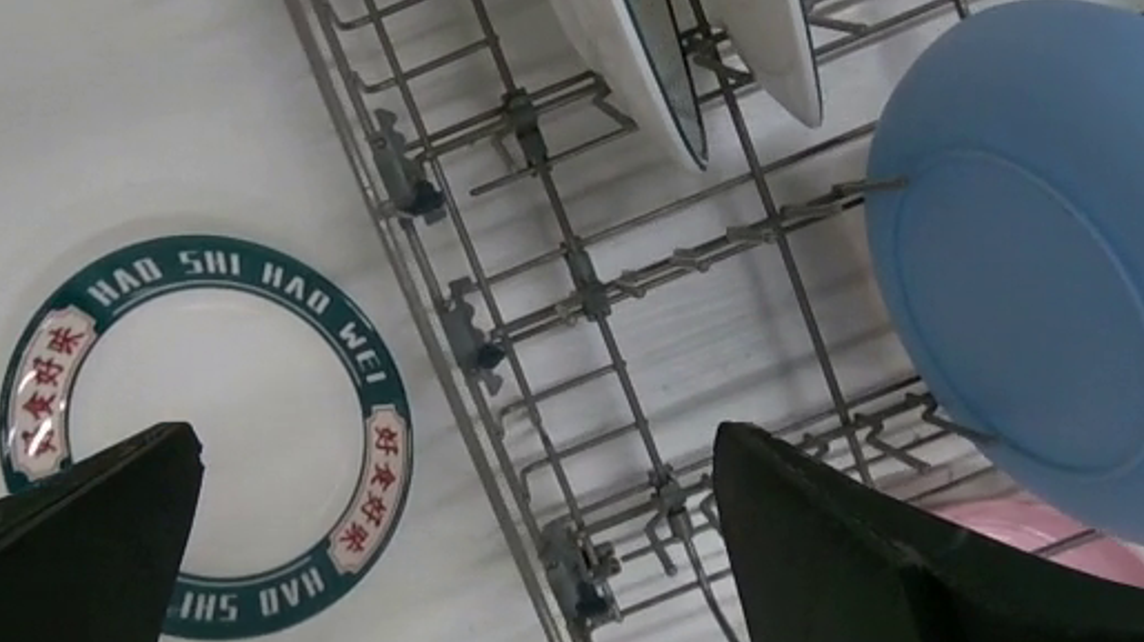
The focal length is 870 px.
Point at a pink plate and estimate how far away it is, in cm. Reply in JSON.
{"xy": [1022, 523], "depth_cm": 42.4}
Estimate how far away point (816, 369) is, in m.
0.429
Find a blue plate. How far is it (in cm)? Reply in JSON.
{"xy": [1034, 238], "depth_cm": 26.7}
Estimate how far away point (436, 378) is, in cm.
42.7
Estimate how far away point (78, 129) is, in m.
0.412
